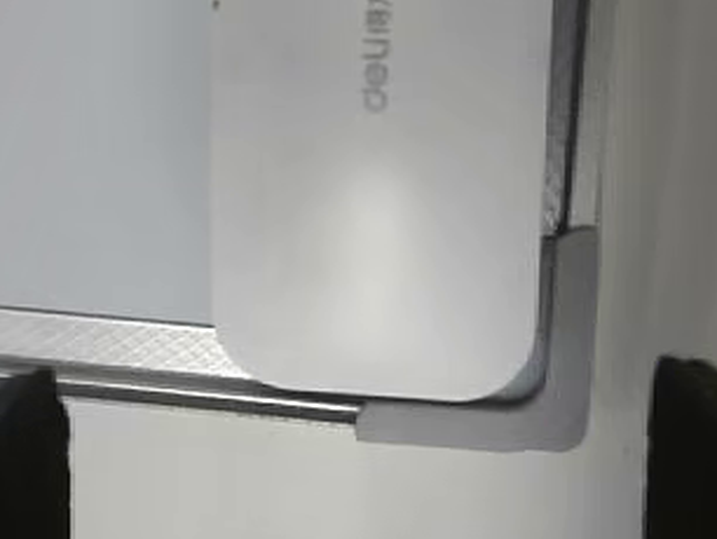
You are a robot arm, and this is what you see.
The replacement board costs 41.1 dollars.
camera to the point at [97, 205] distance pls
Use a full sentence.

The camera depth at the point at [97, 205] is 250 mm.

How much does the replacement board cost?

The replacement board costs 41.1 dollars.

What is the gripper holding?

Nothing visible

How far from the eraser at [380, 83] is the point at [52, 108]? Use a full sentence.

The actual distance between the point at [52, 108] and the eraser at [380, 83] is close to 79 mm.

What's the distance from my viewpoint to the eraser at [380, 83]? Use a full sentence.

Seen from the camera, the eraser at [380, 83] lies at a depth of 210 mm.

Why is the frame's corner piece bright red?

The frame's corner piece is grey, not bright red.

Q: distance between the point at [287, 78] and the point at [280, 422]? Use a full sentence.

The segment joining the point at [287, 78] and the point at [280, 422] has a length of 84 mm.

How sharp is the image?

Slightly blurry and soft

